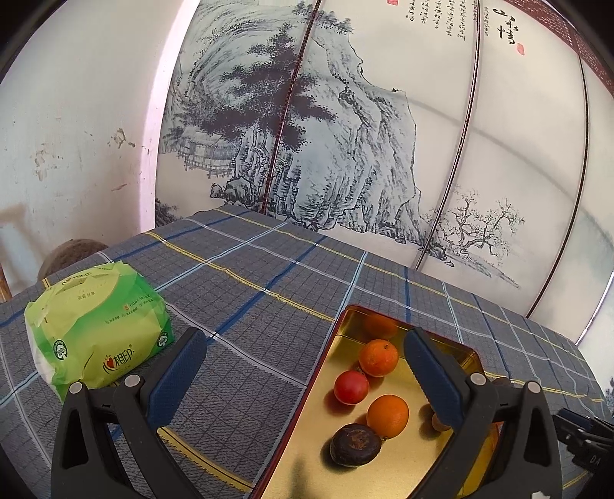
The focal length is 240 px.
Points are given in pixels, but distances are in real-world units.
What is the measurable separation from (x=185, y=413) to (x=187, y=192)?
0.77 m

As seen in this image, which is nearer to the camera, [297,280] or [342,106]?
[297,280]

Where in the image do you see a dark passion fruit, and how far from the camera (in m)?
[355, 444], 0.128 m

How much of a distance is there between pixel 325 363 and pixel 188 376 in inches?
6.57

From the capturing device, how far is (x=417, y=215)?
0.60 metres

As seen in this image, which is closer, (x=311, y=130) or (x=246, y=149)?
(x=311, y=130)

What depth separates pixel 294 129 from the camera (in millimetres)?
578

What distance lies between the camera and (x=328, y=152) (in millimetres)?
587

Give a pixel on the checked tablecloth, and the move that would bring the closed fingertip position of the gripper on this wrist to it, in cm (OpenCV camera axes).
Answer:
(250, 299), offset (-6.9, 1.3, 15.7)

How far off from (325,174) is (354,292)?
37.9 cm

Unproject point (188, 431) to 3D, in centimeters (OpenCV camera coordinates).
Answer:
(-8.5, 12.3, 12.3)

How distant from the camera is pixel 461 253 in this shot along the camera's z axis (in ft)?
1.92

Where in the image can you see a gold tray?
(307, 473)

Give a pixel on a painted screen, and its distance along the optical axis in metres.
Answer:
[344,133], 0.555 metres

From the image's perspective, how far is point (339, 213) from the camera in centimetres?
65.1

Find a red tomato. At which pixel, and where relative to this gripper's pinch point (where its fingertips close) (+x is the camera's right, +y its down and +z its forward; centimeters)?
(351, 387), offset (3.8, 7.0, 4.3)

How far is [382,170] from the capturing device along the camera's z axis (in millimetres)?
573

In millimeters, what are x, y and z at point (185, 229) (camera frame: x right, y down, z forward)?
(-232, -61, 414)

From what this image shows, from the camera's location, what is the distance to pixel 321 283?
37.0 cm

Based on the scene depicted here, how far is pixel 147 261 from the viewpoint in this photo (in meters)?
0.29

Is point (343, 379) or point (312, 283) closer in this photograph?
point (343, 379)

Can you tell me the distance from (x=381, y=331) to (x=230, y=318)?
166mm

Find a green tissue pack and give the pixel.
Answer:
(95, 345)
